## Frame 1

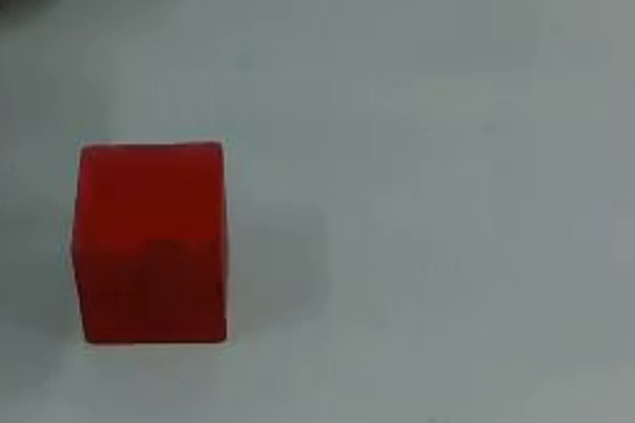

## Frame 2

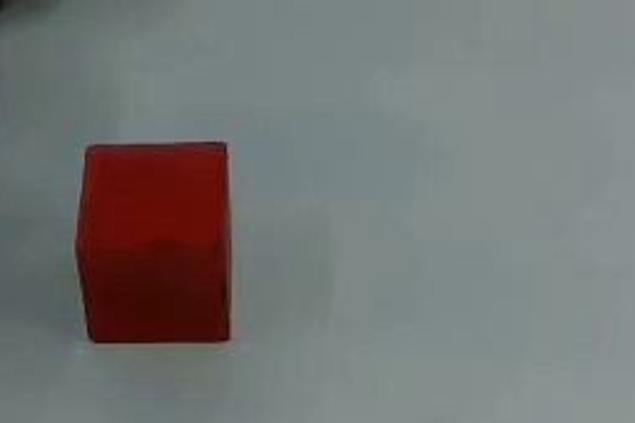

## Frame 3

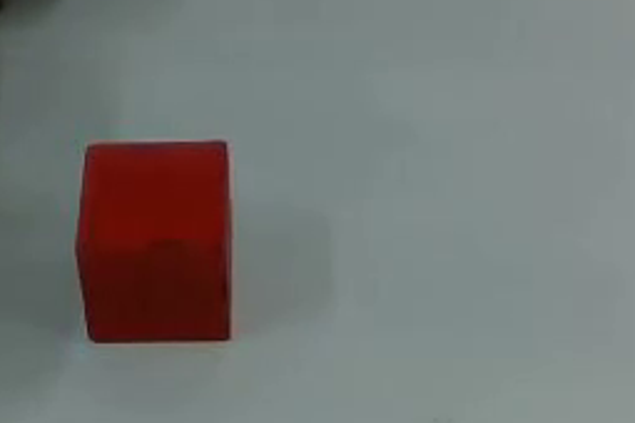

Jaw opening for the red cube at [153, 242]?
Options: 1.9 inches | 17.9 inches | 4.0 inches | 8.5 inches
1.9 inches
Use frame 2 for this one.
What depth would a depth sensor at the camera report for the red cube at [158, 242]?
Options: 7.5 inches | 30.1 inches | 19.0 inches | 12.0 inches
19.0 inches
